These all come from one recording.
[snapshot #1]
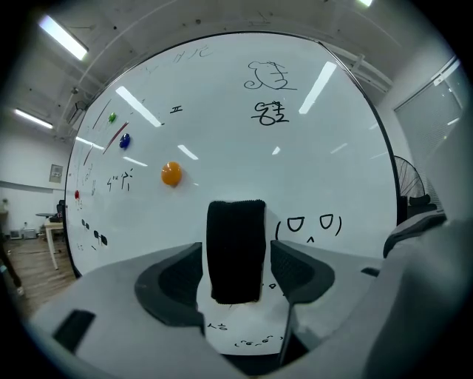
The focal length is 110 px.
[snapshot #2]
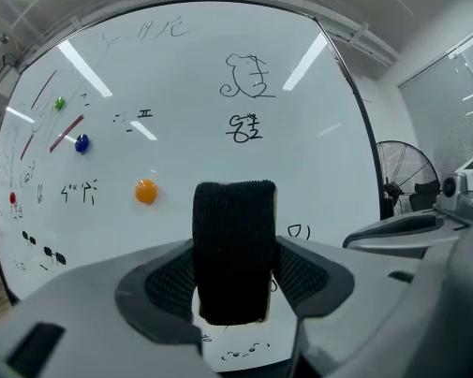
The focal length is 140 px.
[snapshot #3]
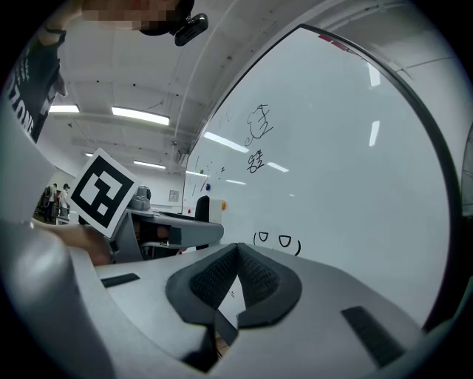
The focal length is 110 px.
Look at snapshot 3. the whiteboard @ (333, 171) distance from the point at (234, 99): 45 cm.
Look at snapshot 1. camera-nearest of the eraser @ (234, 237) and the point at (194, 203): The eraser @ (234, 237).
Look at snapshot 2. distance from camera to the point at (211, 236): 10 cm.
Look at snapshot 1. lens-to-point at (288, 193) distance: 12 cm.
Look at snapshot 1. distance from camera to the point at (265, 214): 12 cm.
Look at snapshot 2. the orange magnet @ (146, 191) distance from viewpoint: 16 cm.
